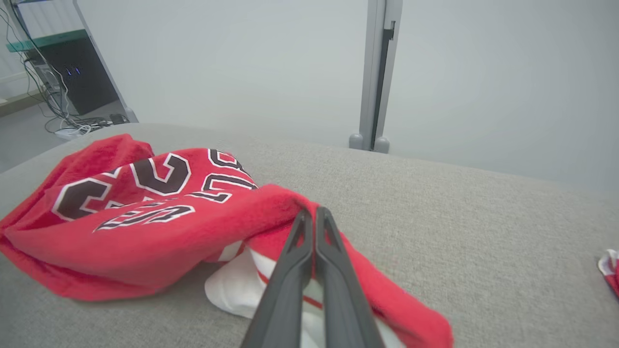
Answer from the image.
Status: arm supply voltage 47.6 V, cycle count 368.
Work out how far the spot at (540, 249) is from the camera's viewpoint. (in inches)
roughly 7.9 inches
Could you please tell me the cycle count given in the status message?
The cycle count is 368.
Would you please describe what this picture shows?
A dark two-fingered gripper is over a crumpled red and white fabric item with large lettering on a grey surface, with pale panels and some cables in the background.
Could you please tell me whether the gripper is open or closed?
Nearly or fully closed
How far away from the viewer does the garment at (144, 231) sit (inches)?
roughly 5.3 inches
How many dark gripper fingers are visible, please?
There are two dark gripper fingers visible.
How much distance separates the camera from the spot at (314, 87) (inches)?
roughly 25.5 inches
